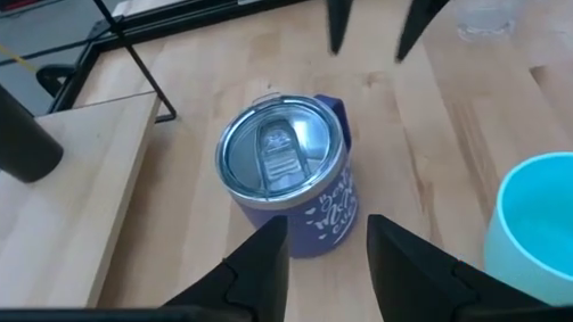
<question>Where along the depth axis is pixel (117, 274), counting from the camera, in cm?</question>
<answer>around 37.4 centimeters</answer>
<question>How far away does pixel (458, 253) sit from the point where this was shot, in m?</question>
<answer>around 0.293 meters</answer>
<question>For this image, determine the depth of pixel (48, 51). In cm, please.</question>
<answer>around 260.7 centimeters</answer>
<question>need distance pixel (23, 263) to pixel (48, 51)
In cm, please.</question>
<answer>around 278.9 centimeters</answer>
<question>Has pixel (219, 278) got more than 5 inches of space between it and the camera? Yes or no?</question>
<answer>no</answer>
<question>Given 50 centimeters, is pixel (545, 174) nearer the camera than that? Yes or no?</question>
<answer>yes</answer>
